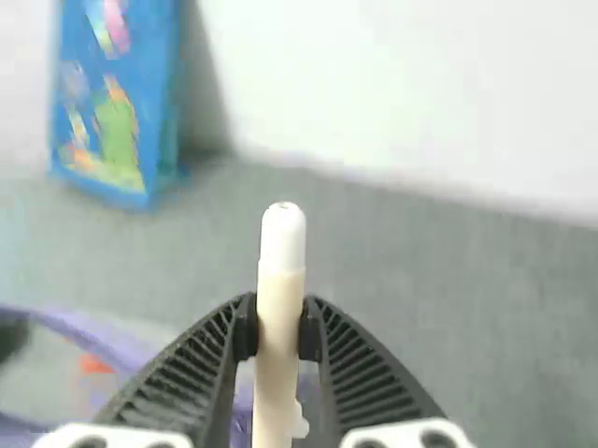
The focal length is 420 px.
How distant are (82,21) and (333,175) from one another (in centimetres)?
35.0

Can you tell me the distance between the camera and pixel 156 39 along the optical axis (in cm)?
46.2

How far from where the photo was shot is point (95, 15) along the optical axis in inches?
19.22

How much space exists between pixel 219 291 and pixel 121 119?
0.832 ft

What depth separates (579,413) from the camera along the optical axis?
28.7 centimetres

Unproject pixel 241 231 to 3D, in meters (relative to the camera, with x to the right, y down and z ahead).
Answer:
(-0.076, 0.007, 0.484)

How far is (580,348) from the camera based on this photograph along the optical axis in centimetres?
32.2

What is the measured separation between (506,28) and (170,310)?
393mm

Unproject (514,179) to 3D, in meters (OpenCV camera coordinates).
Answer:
(0.212, -0.046, 0.433)

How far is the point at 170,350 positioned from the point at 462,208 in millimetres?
416

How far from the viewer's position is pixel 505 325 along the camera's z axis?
346mm

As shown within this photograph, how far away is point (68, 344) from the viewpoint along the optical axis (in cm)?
39.5

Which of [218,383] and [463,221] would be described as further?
[463,221]

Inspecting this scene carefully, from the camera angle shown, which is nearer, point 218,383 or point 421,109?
point 218,383

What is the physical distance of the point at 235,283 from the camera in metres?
0.423

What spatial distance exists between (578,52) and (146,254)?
458 mm

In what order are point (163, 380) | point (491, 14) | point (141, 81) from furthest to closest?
point (141, 81), point (491, 14), point (163, 380)

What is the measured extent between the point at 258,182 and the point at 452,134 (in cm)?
24.8

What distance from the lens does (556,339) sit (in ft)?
1.088

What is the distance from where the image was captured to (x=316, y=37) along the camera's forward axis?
434mm

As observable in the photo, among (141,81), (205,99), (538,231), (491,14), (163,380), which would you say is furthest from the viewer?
(205,99)

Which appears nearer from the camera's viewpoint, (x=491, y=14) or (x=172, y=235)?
(x=491, y=14)

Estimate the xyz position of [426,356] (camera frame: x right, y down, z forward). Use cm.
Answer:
(9.4, 10.5, 33.6)
